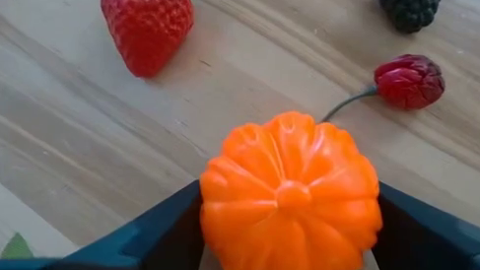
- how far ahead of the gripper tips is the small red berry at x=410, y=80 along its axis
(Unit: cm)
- It's 0.8 centimeters.
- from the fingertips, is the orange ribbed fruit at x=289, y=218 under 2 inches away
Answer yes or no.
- yes
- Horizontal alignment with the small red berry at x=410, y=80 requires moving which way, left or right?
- For the small red berry at x=410, y=80, it's right.
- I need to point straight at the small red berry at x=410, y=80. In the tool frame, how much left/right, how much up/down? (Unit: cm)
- Go 3.9 centimeters right and 3.7 centimeters up.
